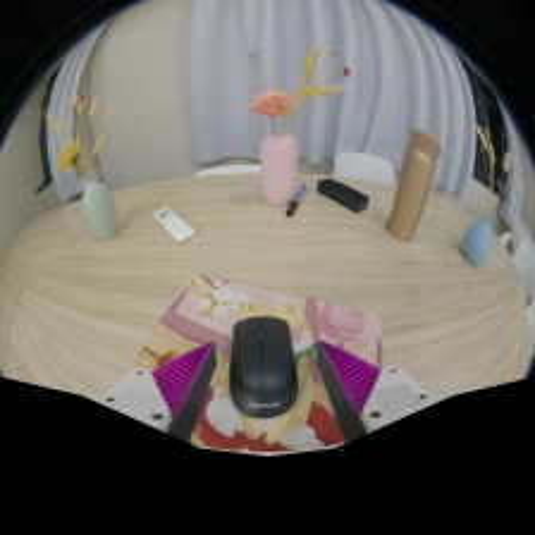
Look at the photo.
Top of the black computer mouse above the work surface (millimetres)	40
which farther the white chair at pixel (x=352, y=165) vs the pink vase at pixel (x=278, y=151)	white chair
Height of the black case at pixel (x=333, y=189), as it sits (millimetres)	32
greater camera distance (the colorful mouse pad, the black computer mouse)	colorful mouse pad
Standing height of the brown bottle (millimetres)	205
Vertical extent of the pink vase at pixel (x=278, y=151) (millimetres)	143
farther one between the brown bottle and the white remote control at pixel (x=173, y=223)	white remote control
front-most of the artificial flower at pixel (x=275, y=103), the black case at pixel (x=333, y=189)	artificial flower
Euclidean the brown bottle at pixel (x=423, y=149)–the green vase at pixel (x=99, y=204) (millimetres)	585
